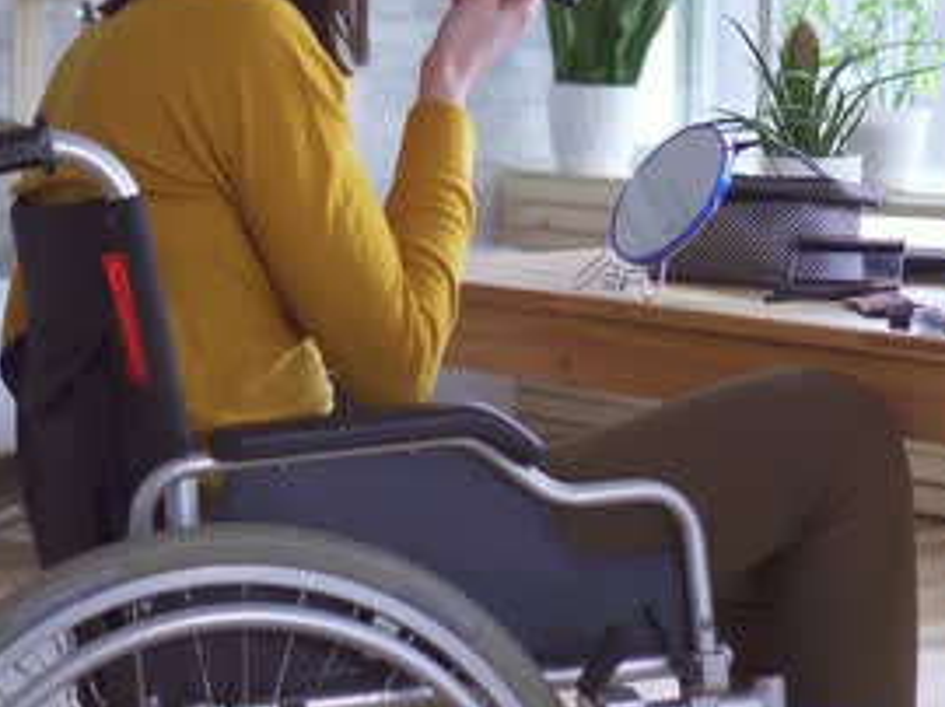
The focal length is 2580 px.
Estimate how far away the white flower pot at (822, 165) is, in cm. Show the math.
Endpoints: (761, 167), (864, 169)
Physical size ≈ 11.3 cm
Size in the image = sqrt((864 - 761)^2 + (169 - 167)^2) = 103 px
Distance = focal length * physical size / size in the image = 2580 * 11.3 / 103 = 283.0 cm
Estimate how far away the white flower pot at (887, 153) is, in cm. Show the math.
Endpoints: (892, 108), (892, 190)
Physical size ≈ 14.9 cm
Size in the image = 190 - 108 = 82 px
Distance = focal length * physical size / size in the image = 2580 * 14.9 / 82 = 468.8 cm
